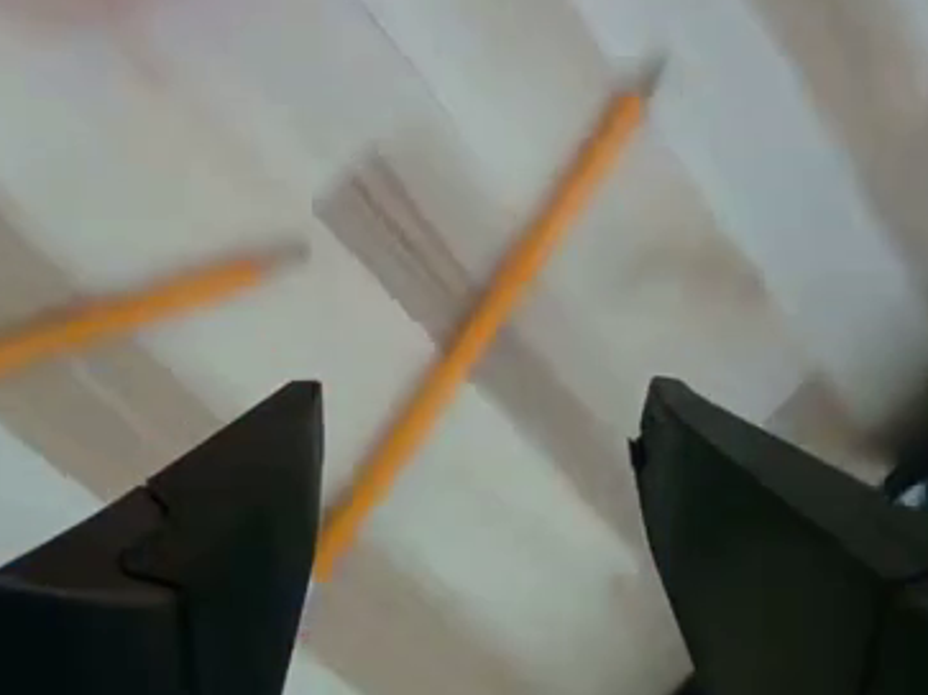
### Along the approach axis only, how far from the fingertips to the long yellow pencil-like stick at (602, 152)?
0.148 m

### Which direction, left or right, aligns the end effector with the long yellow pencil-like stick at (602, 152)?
Right

